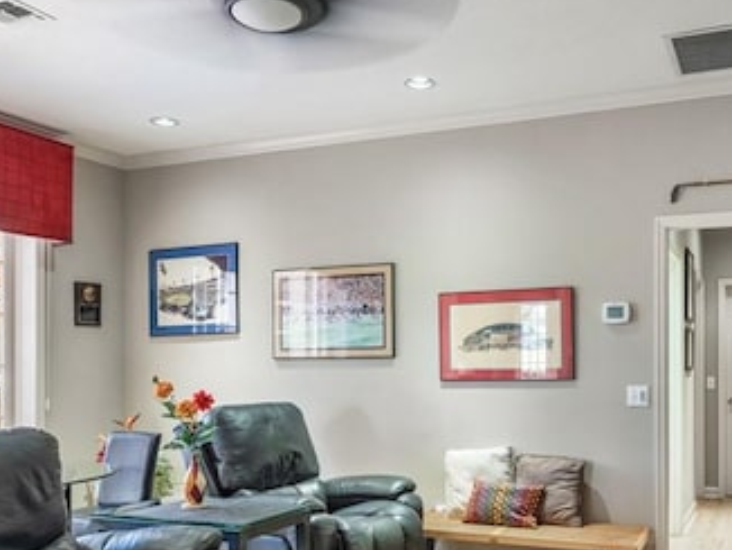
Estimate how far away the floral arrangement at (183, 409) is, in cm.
343.6
